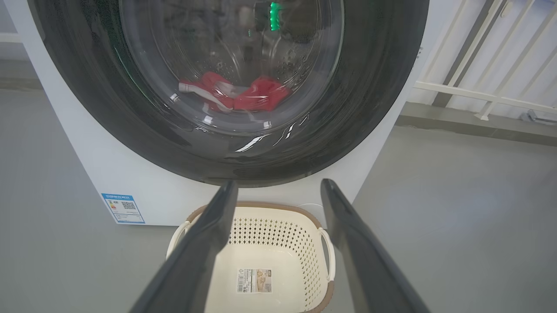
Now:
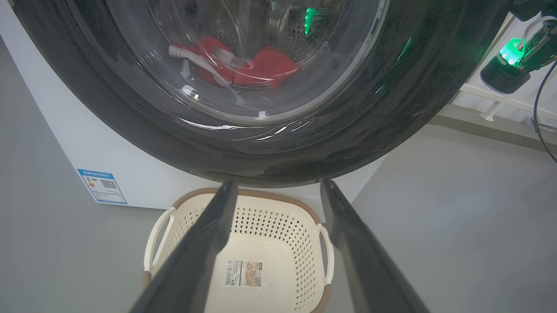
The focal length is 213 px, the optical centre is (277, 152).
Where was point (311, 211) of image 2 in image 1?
[313, 218]
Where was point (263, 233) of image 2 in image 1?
[270, 242]
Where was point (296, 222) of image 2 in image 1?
[300, 229]
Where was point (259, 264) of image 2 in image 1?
[268, 271]
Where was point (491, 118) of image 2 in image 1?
[486, 117]
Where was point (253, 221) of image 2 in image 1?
[259, 231]
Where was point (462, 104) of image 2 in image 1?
[456, 106]
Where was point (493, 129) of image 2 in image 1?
[489, 127]
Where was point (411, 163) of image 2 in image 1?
[409, 167]
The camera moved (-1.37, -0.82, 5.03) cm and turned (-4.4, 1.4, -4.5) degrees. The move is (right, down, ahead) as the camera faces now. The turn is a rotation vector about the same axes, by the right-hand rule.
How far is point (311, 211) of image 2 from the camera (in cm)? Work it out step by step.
Same point in image 1: (313, 218)
Lens distortion: small
Corrected for the turn = (313, 218) rotated by (4.4, -1.4, 4.5) degrees = (302, 203)
Shift in x = 302 - 311 = -9 px, too small to triangulate
Estimated depth ≈ 43.7 cm
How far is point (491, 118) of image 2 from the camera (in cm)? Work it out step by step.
Same point in image 1: (486, 117)
Lens distortion: too large to triangulate
Estimated depth ≈ 124.2 cm
